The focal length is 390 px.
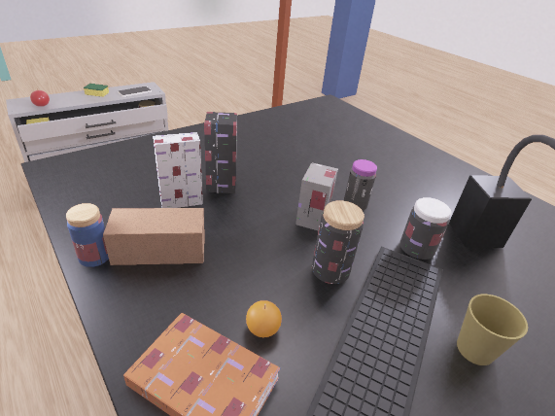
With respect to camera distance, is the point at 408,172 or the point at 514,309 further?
the point at 408,172

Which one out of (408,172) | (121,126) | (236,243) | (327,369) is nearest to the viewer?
(327,369)

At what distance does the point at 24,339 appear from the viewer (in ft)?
4.266

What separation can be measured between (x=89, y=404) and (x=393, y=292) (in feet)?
3.226

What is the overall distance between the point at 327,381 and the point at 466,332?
24.4cm

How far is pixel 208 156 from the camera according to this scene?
2.991ft

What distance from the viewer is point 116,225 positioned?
729 mm

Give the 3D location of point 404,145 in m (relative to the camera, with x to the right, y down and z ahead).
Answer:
(0.414, -0.205, 1.274)

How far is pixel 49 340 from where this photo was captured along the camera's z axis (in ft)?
4.284

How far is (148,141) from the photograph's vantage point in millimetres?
1160

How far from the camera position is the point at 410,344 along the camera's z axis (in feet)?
2.140

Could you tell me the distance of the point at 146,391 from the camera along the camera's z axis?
0.542 m

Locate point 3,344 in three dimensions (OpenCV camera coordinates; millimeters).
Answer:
(-920, 458, 1280)

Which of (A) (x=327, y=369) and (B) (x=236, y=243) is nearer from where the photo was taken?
(A) (x=327, y=369)

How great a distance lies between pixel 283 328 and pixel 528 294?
1.650 feet

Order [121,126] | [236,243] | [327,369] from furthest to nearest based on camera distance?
[121,126], [236,243], [327,369]

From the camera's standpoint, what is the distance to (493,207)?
82.0 centimetres

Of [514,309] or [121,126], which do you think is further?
[121,126]

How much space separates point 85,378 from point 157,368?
83.6 centimetres

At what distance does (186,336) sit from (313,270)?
0.924ft

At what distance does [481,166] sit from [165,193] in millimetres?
2295

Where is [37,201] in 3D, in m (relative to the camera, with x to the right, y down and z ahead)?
(-0.563, -0.015, 0.891)

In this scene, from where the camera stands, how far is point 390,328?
0.675 metres
